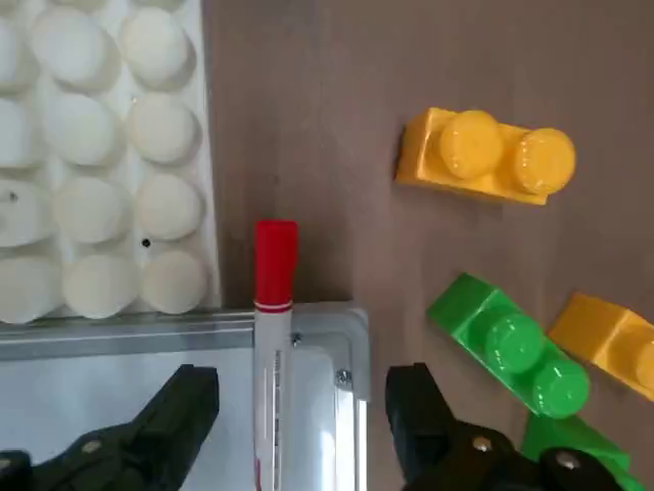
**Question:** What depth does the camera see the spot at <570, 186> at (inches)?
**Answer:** 8.5 in

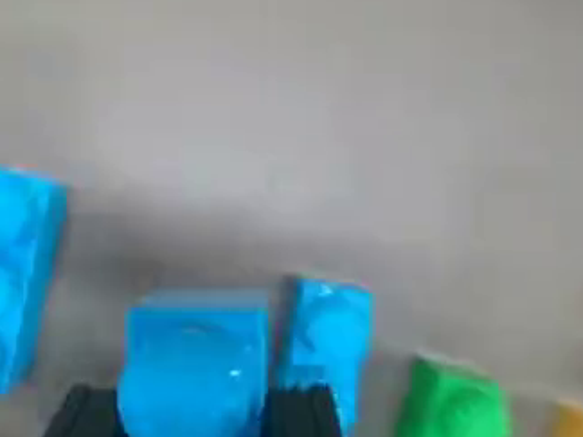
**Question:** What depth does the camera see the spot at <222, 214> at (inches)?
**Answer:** 13.4 in

